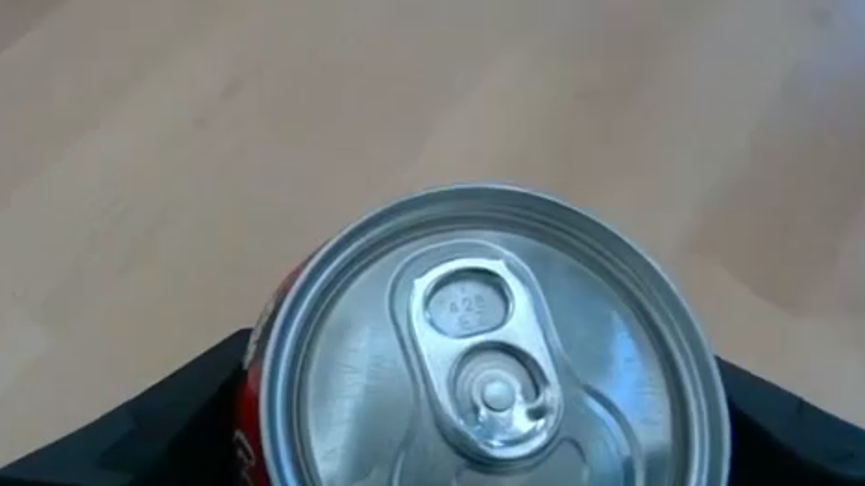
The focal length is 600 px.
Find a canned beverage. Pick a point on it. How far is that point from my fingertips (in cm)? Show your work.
Where the fingertips would meet: pixel (426, 354), depth: about 11.0 cm
Canned beverage: pixel (483, 435), depth: about 7.0 cm
Ahead = object depth - fingertip depth = 7.0 - 11.0 = -4.0 cm
Right of the fingertips: about 0.3 cm
Down from the fingertips: about 0.2 cm
Straight-line distance = sqrt(ahead^2 + right^2 + down^2) = sqrt((-4.0)^2 + 0.3^2 + 0.2^2) = 4.0 cm
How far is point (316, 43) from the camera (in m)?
0.232
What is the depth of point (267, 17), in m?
0.234
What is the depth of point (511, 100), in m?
0.231
